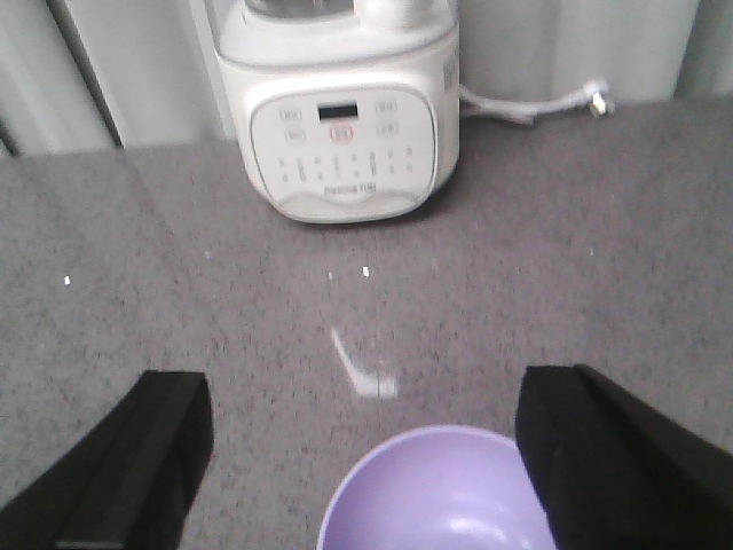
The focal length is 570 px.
Q: What's the depth of the point at (696, 88) in this frame, in centimetres? Leave out the unit.
A: 63.1
Q: Estimate the extra distance from the camera to the point at (126, 158) compared with the point at (419, 311). Report lengths in centimetres. Leave out the unit.
A: 20.8
Q: Depth estimate for the point at (623, 279), please. Report lengths in centimetres. Leave out the unit.
A: 45.2
